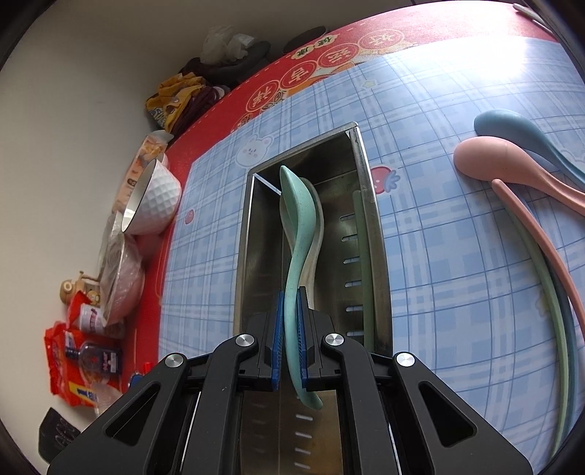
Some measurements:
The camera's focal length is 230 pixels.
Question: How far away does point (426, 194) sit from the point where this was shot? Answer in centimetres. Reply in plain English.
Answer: The distance between the lens and point (426, 194) is 12.5 cm.

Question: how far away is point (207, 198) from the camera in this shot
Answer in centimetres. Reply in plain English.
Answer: The camera's distance to point (207, 198) comes out to 29.5 cm.

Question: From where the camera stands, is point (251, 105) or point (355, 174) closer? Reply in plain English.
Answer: In the depth comparison of point (251, 105) and point (355, 174), the closer one is point (355, 174).

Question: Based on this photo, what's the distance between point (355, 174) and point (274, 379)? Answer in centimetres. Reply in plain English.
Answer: In the real scene, point (355, 174) and point (274, 379) are separated by 14.6 cm, point to point.

